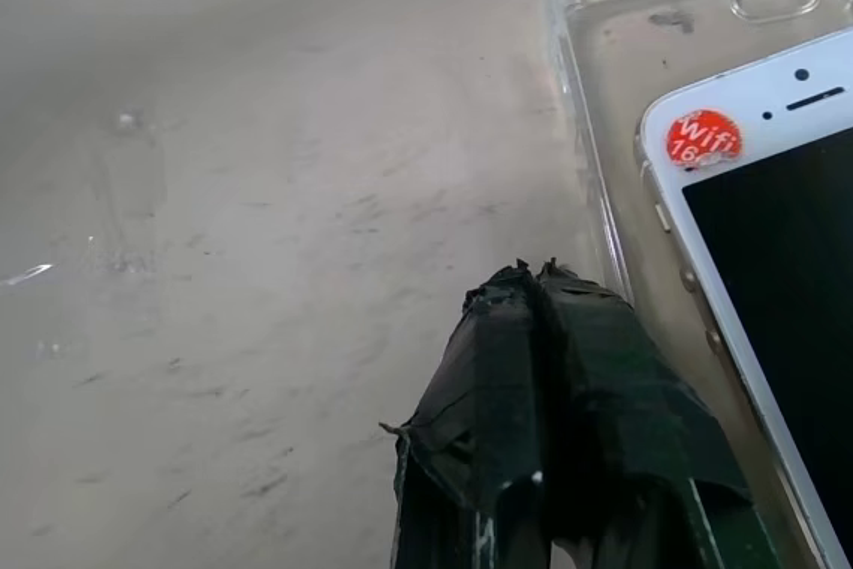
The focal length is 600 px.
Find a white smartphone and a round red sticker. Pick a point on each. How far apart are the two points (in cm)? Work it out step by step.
White smartphone: at (802, 165), depth ≈ 9.9 cm
Round red sticker: at (704, 137), depth ≈ 10.3 cm
Gap in the image plane ≈ 1.6 cm
Depth gap = 10.3 − 9.9 = 0.4 cm
Distance = √(gap in the image plane² + depth gap²) = √(1.6² + 0.4²) = 1.6 cm
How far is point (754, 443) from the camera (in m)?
0.09
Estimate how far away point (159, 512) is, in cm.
9.5
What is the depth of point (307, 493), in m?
0.09
